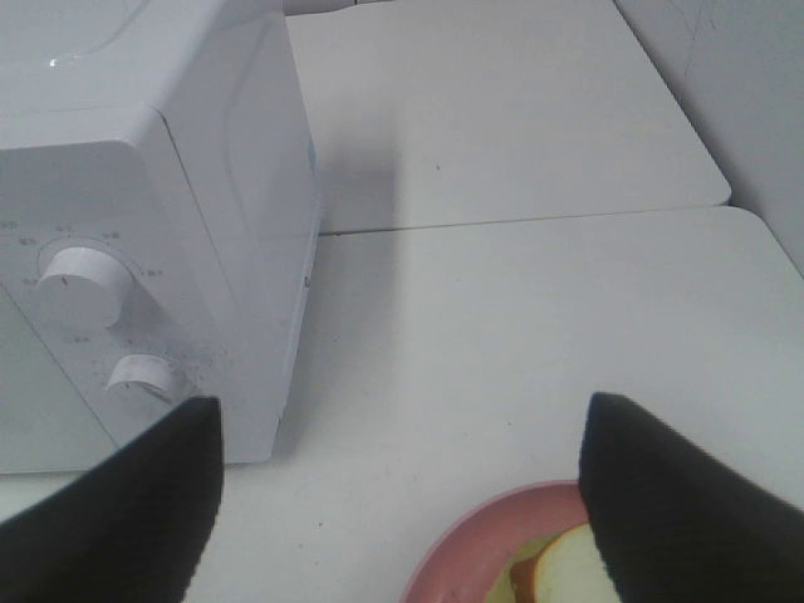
I need the approach-axis distance from the fingertips to the sandwich seen at (568, 574).
A: 1.6 centimeters B: 6.5 centimeters C: 3.3 centimeters D: 13.1 centimeters
Answer: D: 13.1 centimeters
Give the two-axis move, ignoring depth, that centers the gripper on the plate seen at (478, 534).
A: right: 4.7 centimeters; up: 19.1 centimeters B: left: 4.7 centimeters; up: 19.1 centimeters C: right: 4.7 centimeters; down: 19.1 centimeters D: left: 4.7 centimeters; down: 19.1 centimeters
Answer: C: right: 4.7 centimeters; down: 19.1 centimeters
Exercise: find the lateral displacement from the fingertips to the sandwich seen at (568, 574).
A: left: 8.3 centimeters B: right: 8.3 centimeters
Answer: B: right: 8.3 centimeters
What vertical offset, in the gripper frame, lies between the sandwich seen at (568, 574) and the gripper's approach axis?
A: down: 17.0 centimeters B: up: 17.0 centimeters
Answer: A: down: 17.0 centimeters
fingertips to the plate seen at (478, 534), forward component along the gripper's axis only?
A: 18.0 centimeters B: 28.2 centimeters
Answer: A: 18.0 centimeters
